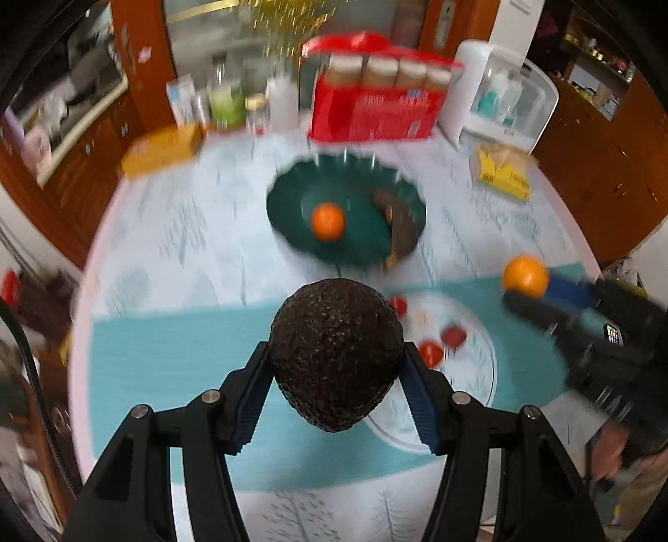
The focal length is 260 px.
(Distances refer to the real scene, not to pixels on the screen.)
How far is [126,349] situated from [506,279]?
43.0 cm

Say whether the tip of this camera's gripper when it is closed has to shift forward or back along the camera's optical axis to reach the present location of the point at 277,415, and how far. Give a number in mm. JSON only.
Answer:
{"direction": "forward", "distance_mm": 124}

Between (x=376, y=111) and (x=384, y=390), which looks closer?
(x=384, y=390)

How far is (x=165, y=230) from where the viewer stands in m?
0.355

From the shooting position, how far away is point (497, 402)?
26.7 centimetres

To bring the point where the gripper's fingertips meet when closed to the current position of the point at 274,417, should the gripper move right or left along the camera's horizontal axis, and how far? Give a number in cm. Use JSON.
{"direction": "left", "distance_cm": 6.4}

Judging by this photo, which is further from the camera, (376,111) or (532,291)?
(376,111)

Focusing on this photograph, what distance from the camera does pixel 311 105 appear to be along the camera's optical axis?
21.80 inches

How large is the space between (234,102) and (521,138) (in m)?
0.666

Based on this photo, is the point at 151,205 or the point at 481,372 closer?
the point at 481,372

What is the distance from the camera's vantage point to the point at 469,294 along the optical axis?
0.338 meters

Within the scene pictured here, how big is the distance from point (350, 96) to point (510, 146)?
1.091 ft

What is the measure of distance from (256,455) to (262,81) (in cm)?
66.8

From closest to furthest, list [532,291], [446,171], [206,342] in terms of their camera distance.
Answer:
[532,291], [206,342], [446,171]

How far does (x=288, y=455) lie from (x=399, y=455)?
0.413 feet

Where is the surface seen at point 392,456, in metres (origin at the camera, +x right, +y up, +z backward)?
(0.068, -0.198, -0.238)

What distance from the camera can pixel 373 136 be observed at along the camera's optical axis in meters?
0.466

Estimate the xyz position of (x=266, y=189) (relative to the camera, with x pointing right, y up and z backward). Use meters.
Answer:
(-0.112, 0.158, -0.403)

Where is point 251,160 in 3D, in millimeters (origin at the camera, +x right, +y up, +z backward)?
(-155, 237, -439)

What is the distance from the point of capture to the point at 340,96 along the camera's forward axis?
354mm

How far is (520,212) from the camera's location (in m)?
0.435

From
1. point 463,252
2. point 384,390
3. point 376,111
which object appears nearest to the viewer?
point 384,390

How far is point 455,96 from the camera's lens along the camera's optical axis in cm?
41.8

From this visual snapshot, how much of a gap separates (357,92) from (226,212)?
0.303m

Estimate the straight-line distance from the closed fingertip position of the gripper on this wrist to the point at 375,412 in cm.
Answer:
18.0

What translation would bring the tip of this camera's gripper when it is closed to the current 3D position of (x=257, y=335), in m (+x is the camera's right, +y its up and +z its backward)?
(-0.090, -0.028, -0.163)

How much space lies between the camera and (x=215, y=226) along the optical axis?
0.362 metres
